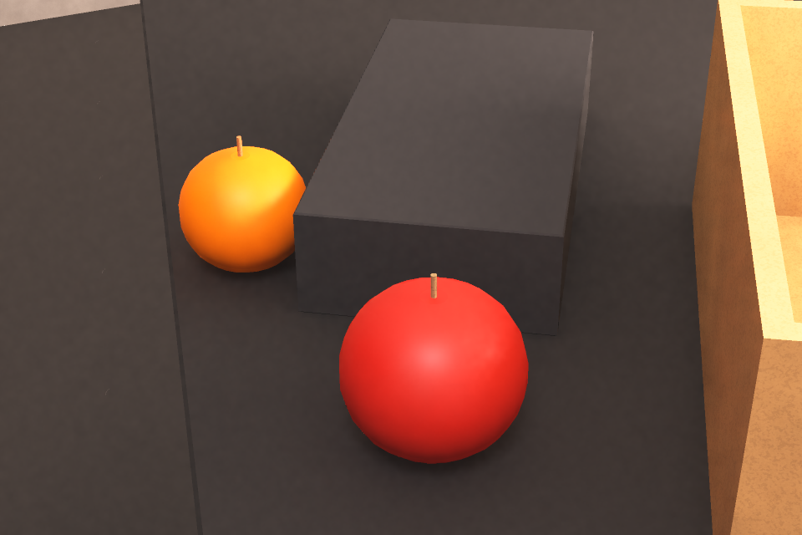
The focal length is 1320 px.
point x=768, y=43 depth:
66.1 centimeters
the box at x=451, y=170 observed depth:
64.6 centimeters
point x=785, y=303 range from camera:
42.8 centimeters
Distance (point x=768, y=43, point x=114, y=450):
133.8 centimeters
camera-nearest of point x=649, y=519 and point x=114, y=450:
point x=649, y=519
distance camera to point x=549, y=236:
59.3 centimeters
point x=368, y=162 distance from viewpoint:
65.3 centimeters
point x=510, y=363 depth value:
51.7 centimeters
